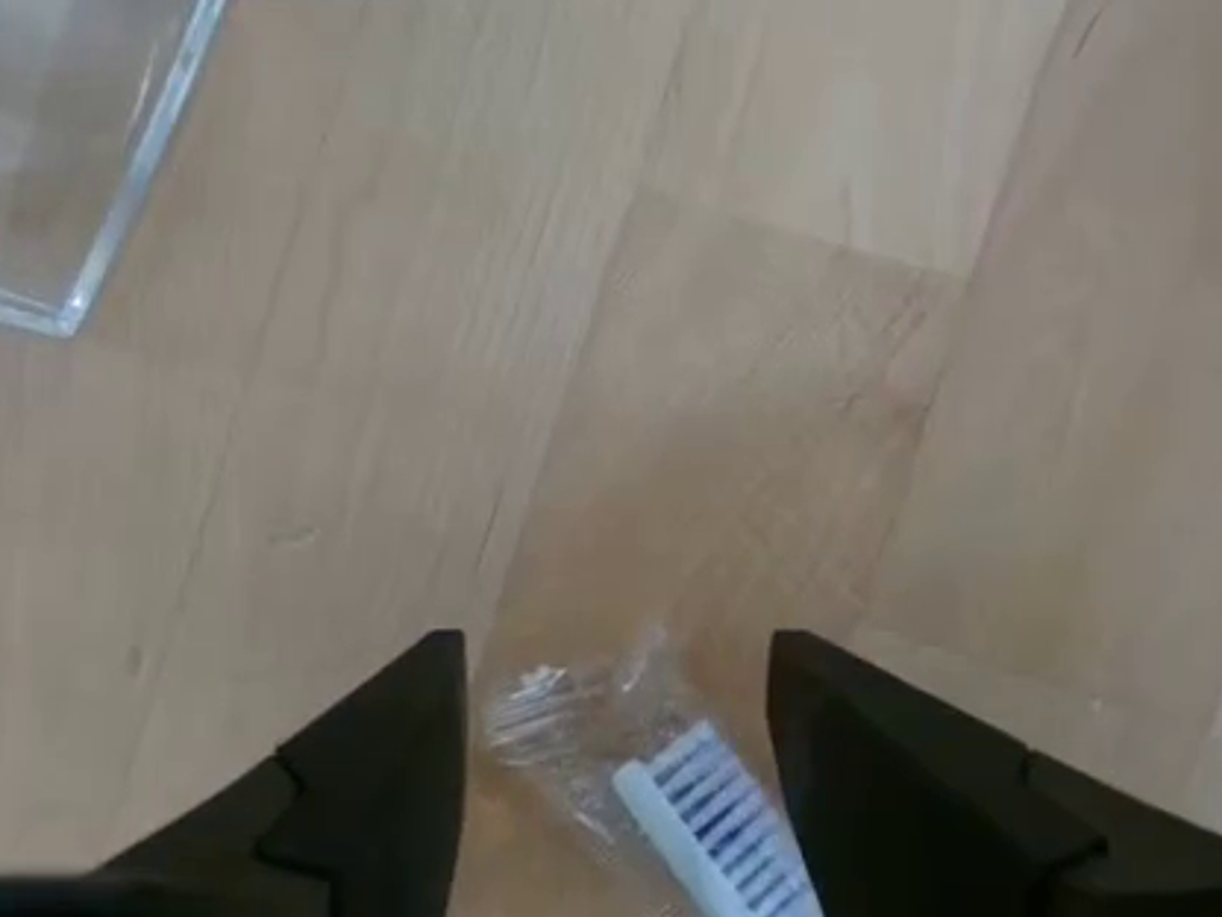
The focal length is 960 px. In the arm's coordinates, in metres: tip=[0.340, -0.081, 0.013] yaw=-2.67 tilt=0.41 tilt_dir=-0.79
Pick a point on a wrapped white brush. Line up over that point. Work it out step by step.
Wrapped white brush: at (715, 827)
Spot straight below the gripper: (637, 649)
Gap right in the image ≈ 0.010 m
Gap up in the image ≈ -0.022 m
Image right, in the arm's axes = (cos(yaw), sin(yaw)) = (cos(-2.67), sin(-2.67)) = (-0.891, -0.454)
Image up, in the arm's axes = (-sin(yaw), cos(yaw)) = (0.454, -0.891)
Move = gap right × image right + gap up × image up = 0.010 × (-0.891, -0.454) + (-0.022) × (0.454, -0.891) = (-0.019, 0.015) m
New position = tip + move = (0.340, -0.081) + (-0.019, 0.015) = (0.321, -0.066) m
Length of the move = √((-0.019)² + 0.015²) = 0.024 m
Lined up already (within 0.02 m)? 0.024 ≥ 0.02, so no
